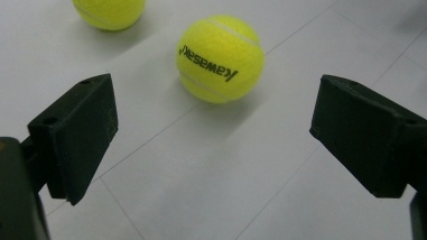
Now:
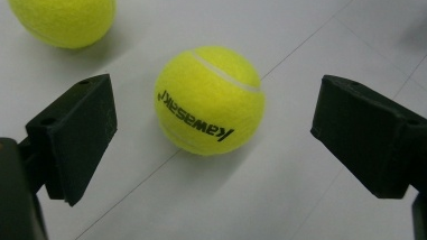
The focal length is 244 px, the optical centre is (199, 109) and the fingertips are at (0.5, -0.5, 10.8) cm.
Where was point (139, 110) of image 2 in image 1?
[163, 76]
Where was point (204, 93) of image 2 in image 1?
[214, 41]
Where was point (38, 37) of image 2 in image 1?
[88, 19]
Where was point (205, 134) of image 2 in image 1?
[215, 74]
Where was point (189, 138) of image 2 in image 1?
[203, 79]
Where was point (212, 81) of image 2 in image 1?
[220, 33]
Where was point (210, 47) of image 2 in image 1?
[219, 14]
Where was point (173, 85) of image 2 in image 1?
[190, 40]
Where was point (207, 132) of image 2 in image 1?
[217, 73]
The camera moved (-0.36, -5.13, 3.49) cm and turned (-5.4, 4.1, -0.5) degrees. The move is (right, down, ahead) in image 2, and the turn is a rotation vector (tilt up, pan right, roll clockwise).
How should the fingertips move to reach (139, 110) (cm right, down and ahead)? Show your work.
In image 1: (163, 76)
Lens distortion: small
Corrected for the turn = (163, 76) rotated by (5.4, -4.1, 0.5) degrees = (145, 51)
Disparity in y = 51 - 110 = -59 px
Pixels from centre = 51 - 109 = -58 px
Depth = (focal length * move down - pixels from centre * move ahead) / disparity = (244 * (-5.13) - (-58) * 3.49) / (-59) = (-1251.72 - (-202.42)) / (-59) = -1049.3 / (-59) = 17.8 cm
Right of the camera = (x - centre x) * depth / focal length = (139 - 199) * 17.8 / 244 = -4.4 cm
Down from the camera = (y - centre y) * depth / focal length = (110 - 109) * 17.8 / 244 = 0.1 cm
Offset = (right, down, depth) - fingertips = (-4.4, 0.1, 17.8) - (0.5, -0.5, 10.8) = (-4.9, 0.6, 7.0) cm
Between the fingers? no
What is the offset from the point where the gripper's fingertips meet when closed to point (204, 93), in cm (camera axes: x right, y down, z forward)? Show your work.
In image 1: (214, 41)
Lens distortion: small
Corrected for the turn = (214, 41) rotated by (5.4, -4.1, 0.5) degrees = (197, 16)
Disparity in y = 16 - 93 = -77 px
Pixels from centre = 16 - 109 = -93 px
Depth = (focal length * move down - pixels from centre * move ahead) / disparity = (244 * (-5.13) - (-93) * 3.49) / (-77) = (-1251.72 - (-324.57)) / (-77) = -927.15 / (-77) = 12.0 cm
Right of the camera = (x - centre x) * depth / focal length = (204 - 199) * 12.0 / 244 = 0.2 cm
Down from the camera = (y - centre y) * depth / focal length = (93 - 109) * 12.0 / 244 = -0.8 cm
Offset = (right, down, depth) - fingertips = (0.2, -0.8, 12.0) - (0.5, -0.5, 10.8) = (-0.3, -0.3, 1.2) cm
Between the fingers? maybe
